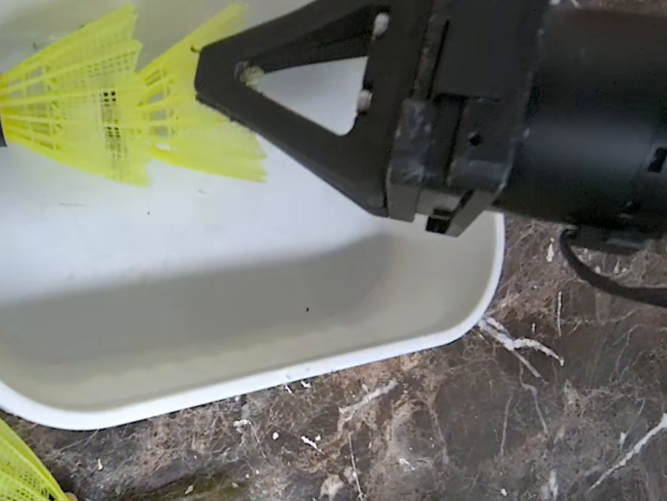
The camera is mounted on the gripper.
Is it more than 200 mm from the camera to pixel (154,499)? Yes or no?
yes

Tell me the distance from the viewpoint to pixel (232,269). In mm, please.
278

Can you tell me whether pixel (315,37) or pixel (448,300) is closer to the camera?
pixel (315,37)

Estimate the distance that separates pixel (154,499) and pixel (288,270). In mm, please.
124

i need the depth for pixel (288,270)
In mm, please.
298

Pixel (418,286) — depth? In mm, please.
309

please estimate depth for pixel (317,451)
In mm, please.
300

